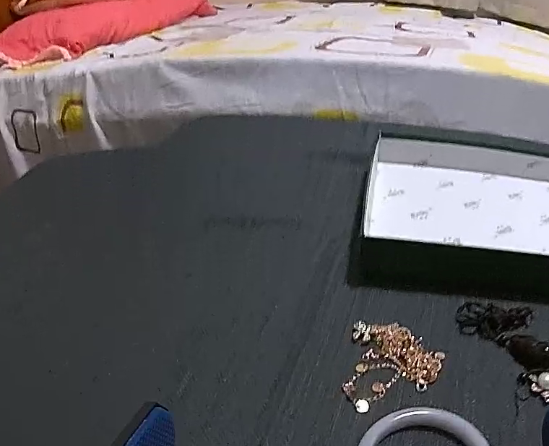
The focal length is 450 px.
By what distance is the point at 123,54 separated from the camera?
924mm

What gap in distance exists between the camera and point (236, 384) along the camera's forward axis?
238 millimetres

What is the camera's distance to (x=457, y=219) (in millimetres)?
368

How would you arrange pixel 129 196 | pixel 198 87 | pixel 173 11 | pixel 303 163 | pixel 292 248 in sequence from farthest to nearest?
pixel 173 11 > pixel 198 87 > pixel 303 163 > pixel 129 196 > pixel 292 248

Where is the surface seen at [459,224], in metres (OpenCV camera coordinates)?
(0.157, -0.001, 0.360)

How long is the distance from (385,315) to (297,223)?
12.7 cm

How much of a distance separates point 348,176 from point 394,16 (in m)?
1.285

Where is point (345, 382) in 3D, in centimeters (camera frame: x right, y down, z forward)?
(3.8, 8.8, 23.2)

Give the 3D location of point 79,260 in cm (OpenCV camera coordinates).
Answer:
(-16.9, 2.7, 35.6)

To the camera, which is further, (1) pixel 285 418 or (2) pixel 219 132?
(2) pixel 219 132

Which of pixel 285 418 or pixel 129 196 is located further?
pixel 129 196

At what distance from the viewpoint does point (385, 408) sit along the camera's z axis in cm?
21.5

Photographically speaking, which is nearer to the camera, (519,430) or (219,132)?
(519,430)

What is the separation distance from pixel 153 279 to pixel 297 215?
135 mm

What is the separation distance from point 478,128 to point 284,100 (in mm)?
311

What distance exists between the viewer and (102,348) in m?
0.269

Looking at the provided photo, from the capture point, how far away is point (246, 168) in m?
0.481

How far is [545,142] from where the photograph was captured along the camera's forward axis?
1.930ft

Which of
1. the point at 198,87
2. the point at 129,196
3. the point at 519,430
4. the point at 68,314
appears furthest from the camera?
the point at 198,87

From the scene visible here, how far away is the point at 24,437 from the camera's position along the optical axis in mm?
210

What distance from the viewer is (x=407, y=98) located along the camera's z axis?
2.138ft

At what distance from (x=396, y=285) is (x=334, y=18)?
125.1 cm

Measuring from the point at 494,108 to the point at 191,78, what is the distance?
0.509 metres
